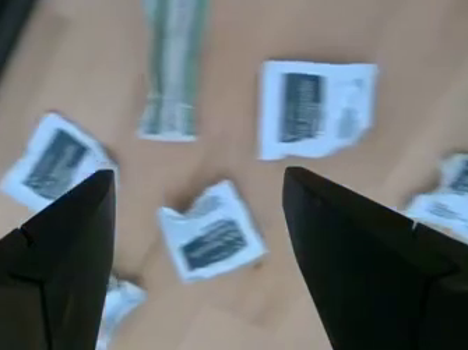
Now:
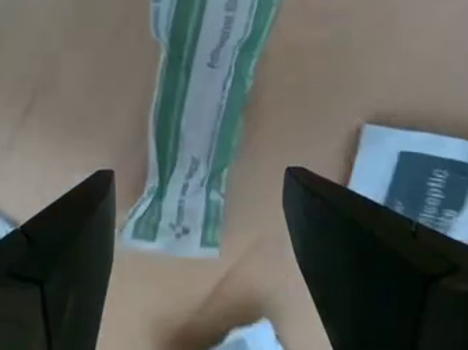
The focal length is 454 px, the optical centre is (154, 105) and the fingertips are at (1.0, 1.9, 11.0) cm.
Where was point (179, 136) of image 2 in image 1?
[165, 73]
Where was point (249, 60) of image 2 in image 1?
[196, 32]
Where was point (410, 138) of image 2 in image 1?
[288, 65]
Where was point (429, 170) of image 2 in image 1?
[301, 82]
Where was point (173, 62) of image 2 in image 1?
[158, 35]
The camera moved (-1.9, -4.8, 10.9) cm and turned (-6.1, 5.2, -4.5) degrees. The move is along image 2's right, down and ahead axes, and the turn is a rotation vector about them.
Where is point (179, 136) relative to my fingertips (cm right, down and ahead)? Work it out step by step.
In image 1: (165, 73)
Lens distortion: small
Corrected for the turn = (165, 73) rotated by (6.1, -5.2, 4.5) degrees = (128, 23)
Shift in y = 23 − 136 = -113 px
Pixels from centre = 23 − 105 = -82 px
Depth = (focal length × move down − pixels from centre × move ahead) / shift = (454 × (-4.8) − (-82) × 10.9) / (-113) = (-2179.2 − (-893.8)) / (-113) = -1285.4 / (-113) = 11.4 cm
Right of the camera = (x − centre x) × depth / focal length = (179 − 154) × 11.4 / 454 = 0.6 cm
Down from the camera = (y − centre y) × depth / focal length = (136 − 105) × 11.4 / 454 = 0.8 cm
Offset = (right, down, depth) − fingertips = (0.6, 0.8, 11.4) − (1.0, 1.9, 11.0) = (-0.4, -1.1, 0.4) cm
Would the fingertips close on that exact spot? maybe
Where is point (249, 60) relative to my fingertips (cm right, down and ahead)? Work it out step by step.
In image 1: (196, 32)
Lens distortion: small
Corrected for the turn = (196, 32) rotated by (6.1, -5.2, 4.5) degrees = (163, -16)
Shift in x = 163 − 249 = -86 px
Pixels from centre = 163 − 154 = 9 px
Depth = (focal length × move right − pixels from centre × move ahead) / shift = (454 × (-1.9) − 9 × 10.9) / (-86) = (-862.6 − 98.1) / (-86) = -960.7 / (-86) = 11.2 cm
Right of the camera = (x − centre x) × depth / focal length = (249 − 154) × 11.2 / 454 = 2.3 cm
Down from the camera = (y − centre y) × depth / focal length = (60 − 105) × 11.2 / 454 = -1.1 cm
Offset = (right, down, depth) − fingertips = (2.3, -1.1, 11.2) − (1.0, 1.9, 11.0) = (1.3, -3.0, 0.2) cm
Would the fingertips close on that exact spot? no
